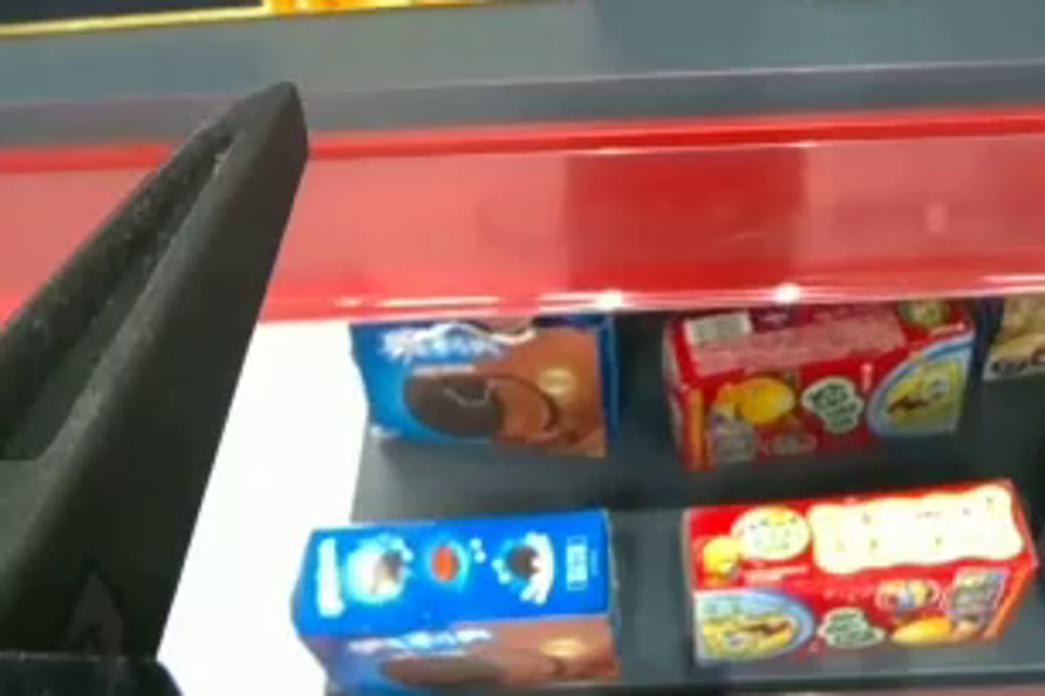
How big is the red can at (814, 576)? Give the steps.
Real span ≈ 15.9 cm
Opposite edges: (692, 588), (1032, 557)
Apparent span = √((1032 - 692)² + (588 - 557)²) = 341 px
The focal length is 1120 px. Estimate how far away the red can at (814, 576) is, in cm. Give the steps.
Distance from the camera = focal length × real span / apparent span = 1120 × 15.9 / 341 = 52.2 cm
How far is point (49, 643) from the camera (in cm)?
7.4
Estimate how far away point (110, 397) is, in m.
0.084
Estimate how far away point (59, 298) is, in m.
0.091
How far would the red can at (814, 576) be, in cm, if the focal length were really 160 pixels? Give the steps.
Distance from the camera = focal length × real span / apparent span = 160 × 15.9 / 341 = 7.5 cm
